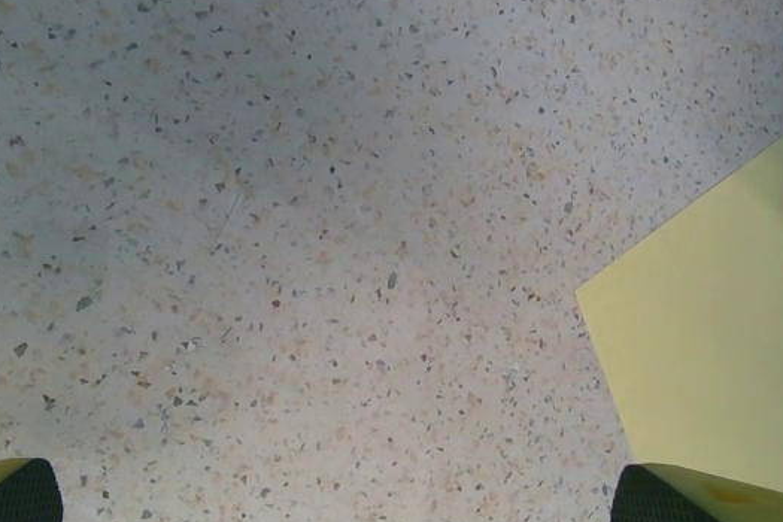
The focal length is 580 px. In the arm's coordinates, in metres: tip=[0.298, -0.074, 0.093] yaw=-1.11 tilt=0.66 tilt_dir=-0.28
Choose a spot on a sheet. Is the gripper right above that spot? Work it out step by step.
Sheet: at (722, 352)
Going straight down, the gripper lands at: (203, 394)
Offset right in the image ≈ 0.244 m
Offset up in the image ≈ -0.002 m
Image right, in the arm's axes = (cos(yaw), sin(yaw)) = (cos(-1.11), sin(-1.11)) = (0.445, -0.896)
Image up, in the arm's axes = (-sin(yaw), cos(yaw)) = (0.896, 0.445)
Move = offset right · image right + offset up · image up = 0.244 · (0.445, -0.896) + (-0.002) · (0.896, 0.445) = (0.107, -0.220) m
New position = tip + move = (0.298, -0.074) + (0.107, -0.220) = (0.405, -0.294) m
Distance to move = √(0.107² + (-0.220)²) = 0.245 m
Lined up (within 0.02 m)? 0.245 ≥ 0.02, so no
